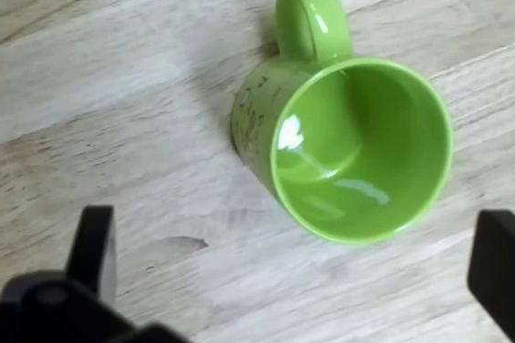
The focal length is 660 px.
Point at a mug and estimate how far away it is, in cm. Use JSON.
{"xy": [360, 159], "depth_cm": 38.1}
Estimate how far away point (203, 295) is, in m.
0.410
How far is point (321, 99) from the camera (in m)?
0.381
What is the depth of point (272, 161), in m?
0.297
